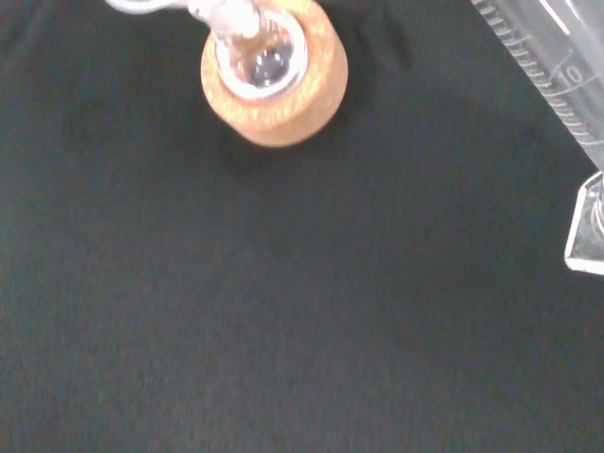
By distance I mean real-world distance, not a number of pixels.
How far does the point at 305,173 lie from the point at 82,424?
19.7 cm

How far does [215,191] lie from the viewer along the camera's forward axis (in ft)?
1.138

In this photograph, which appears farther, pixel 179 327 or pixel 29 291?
pixel 29 291

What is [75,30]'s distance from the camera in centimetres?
40.8

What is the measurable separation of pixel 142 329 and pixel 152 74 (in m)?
0.165

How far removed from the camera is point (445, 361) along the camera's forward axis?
0.937 feet

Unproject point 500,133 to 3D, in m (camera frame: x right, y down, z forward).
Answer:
(0.101, -0.049, 0.300)

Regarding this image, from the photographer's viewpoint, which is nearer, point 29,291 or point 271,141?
point 271,141

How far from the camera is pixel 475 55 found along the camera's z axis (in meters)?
0.313

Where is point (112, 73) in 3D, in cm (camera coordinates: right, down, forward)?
(-12.9, -10.4, 39.0)

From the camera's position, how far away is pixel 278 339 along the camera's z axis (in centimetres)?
31.5

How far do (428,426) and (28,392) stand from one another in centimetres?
24.3

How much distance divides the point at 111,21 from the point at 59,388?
24.5 centimetres

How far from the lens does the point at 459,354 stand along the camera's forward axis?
0.933 ft

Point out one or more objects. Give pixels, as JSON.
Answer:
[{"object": "cylinder", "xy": [557, 85]}, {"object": "cork ring", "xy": [276, 79]}]

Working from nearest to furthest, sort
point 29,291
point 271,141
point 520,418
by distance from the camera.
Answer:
1. point 520,418
2. point 271,141
3. point 29,291

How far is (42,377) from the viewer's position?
358 mm

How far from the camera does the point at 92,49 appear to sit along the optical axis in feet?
1.312
